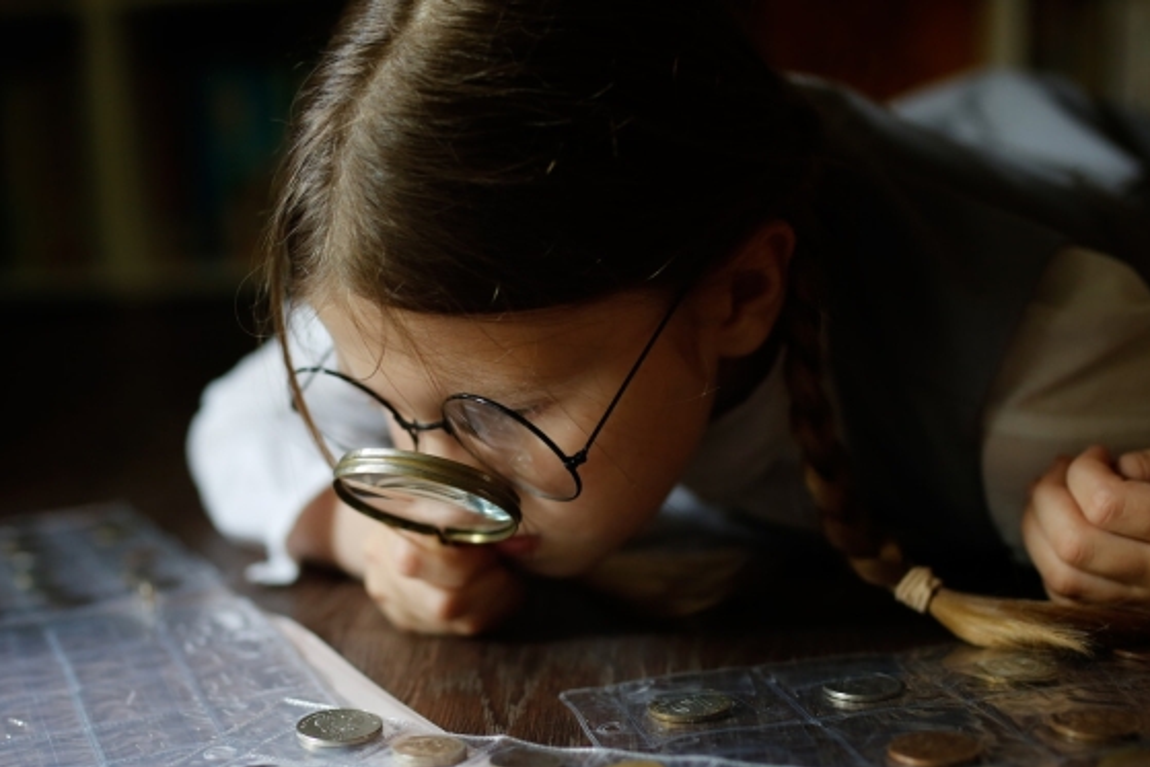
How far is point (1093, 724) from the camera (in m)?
0.613
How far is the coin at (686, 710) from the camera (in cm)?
67.9
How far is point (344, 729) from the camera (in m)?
0.670
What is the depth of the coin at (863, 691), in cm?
68.9
